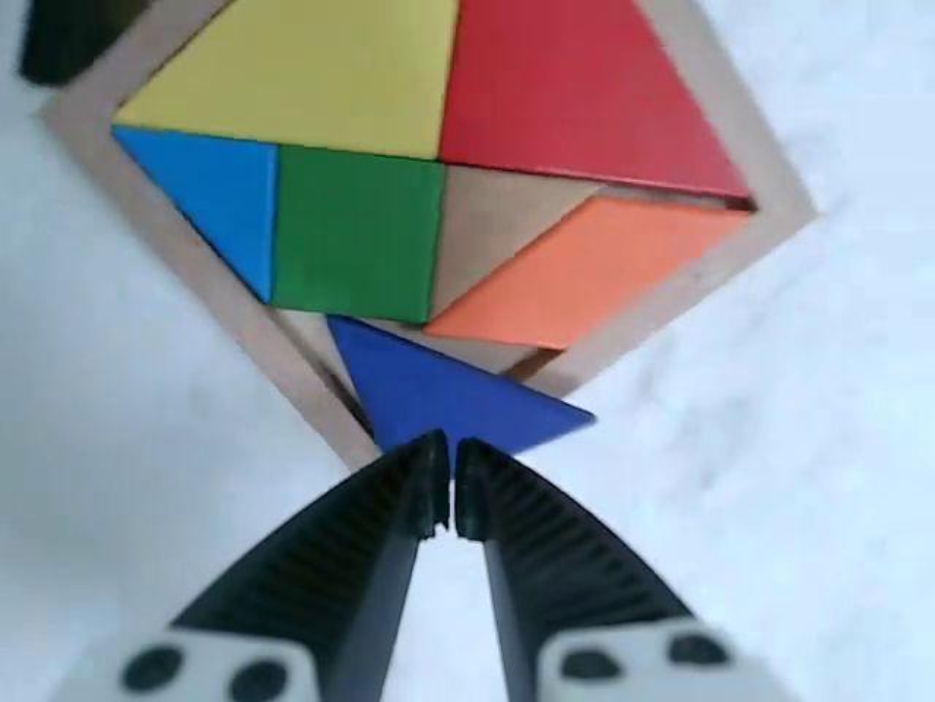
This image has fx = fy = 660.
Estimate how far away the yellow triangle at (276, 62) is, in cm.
14.3
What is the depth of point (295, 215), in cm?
15.3
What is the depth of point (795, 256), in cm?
16.7
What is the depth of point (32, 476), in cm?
18.0
